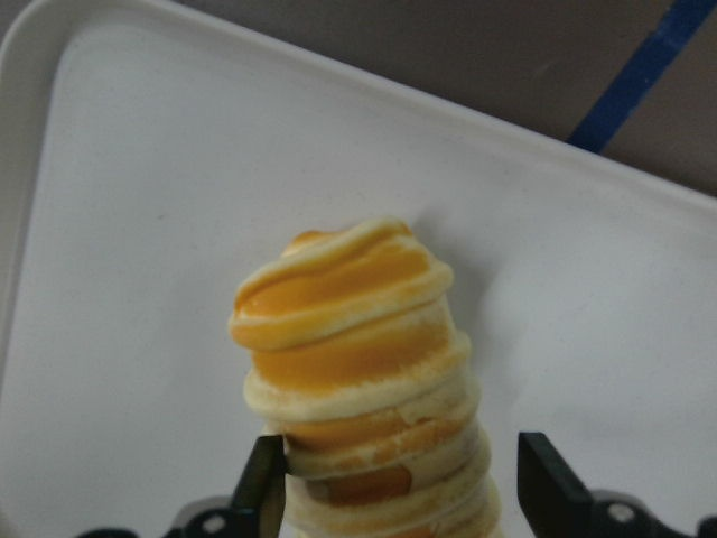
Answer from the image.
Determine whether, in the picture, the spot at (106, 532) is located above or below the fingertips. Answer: below
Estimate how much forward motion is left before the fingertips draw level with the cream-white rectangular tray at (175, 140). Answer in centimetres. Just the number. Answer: 1.2
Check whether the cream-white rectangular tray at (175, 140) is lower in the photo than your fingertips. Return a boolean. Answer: false
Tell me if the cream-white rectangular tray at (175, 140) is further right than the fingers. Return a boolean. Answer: false
